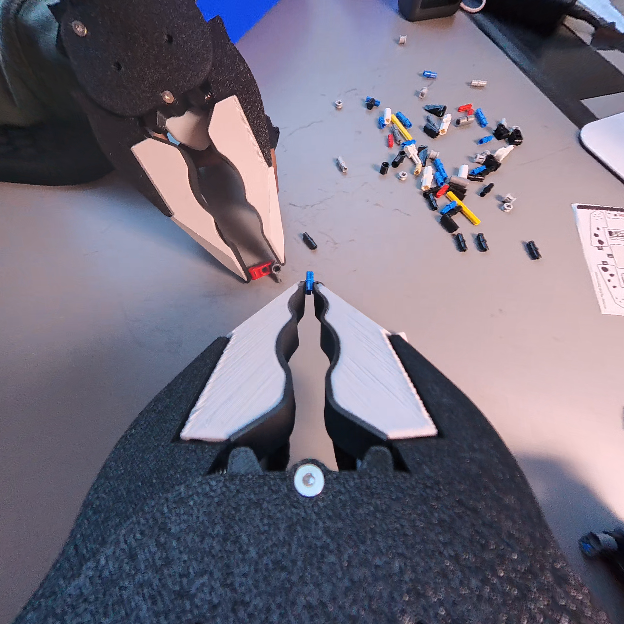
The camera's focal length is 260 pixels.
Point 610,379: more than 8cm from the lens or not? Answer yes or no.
yes
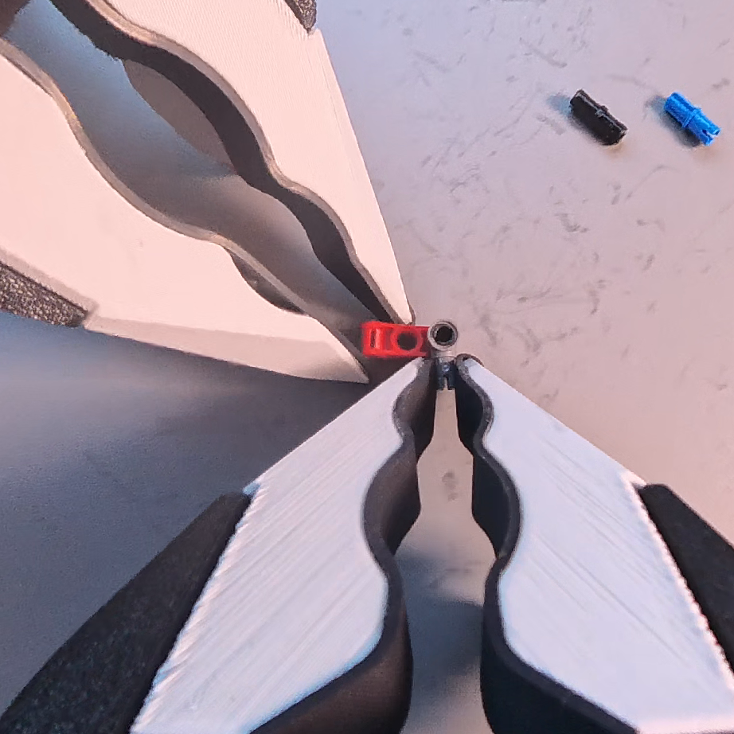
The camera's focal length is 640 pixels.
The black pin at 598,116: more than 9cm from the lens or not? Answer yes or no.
yes
